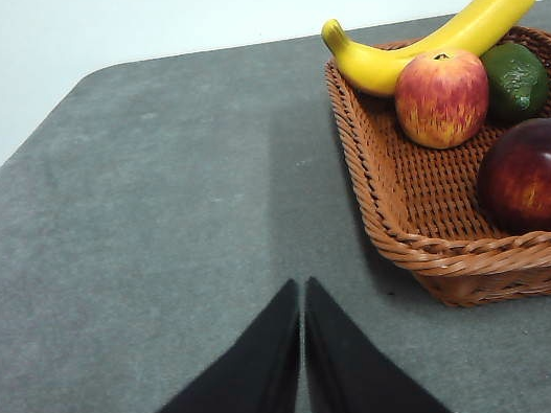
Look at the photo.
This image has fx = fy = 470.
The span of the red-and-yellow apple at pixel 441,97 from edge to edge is 67 millimeters.
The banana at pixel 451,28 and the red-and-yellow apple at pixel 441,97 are 101 millimeters apart.
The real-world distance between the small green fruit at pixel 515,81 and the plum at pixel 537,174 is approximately 133 millimeters.
